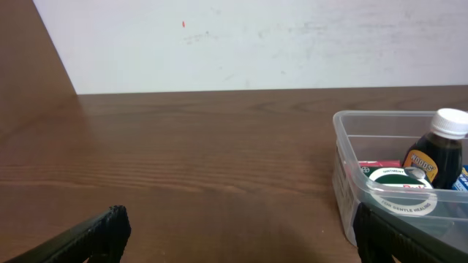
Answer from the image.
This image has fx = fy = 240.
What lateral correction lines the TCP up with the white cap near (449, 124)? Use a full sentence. The left/right displacement of the white cap near (449, 124) relative to the tool tip is 0.210m to the right.
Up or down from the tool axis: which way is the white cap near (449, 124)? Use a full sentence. For pointing at the white cap near (449, 124), the required vertical shift in the gripper frame is down.
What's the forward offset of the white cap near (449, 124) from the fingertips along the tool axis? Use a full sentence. The forward distance from the fingertips along the gripper's pointing direction to the white cap near (449, 124) is 0.141m.
